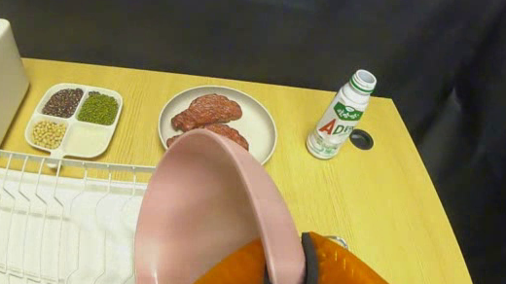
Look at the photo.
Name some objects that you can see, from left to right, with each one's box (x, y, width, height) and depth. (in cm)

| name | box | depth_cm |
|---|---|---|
| white divided plate | [24, 83, 100, 76] | 41.7 |
| white divided plate | [159, 86, 117, 78] | 56.7 |
| raw meat | [171, 93, 71, 39] | 55.0 |
| white bottle | [307, 70, 70, 90] | 47.0 |

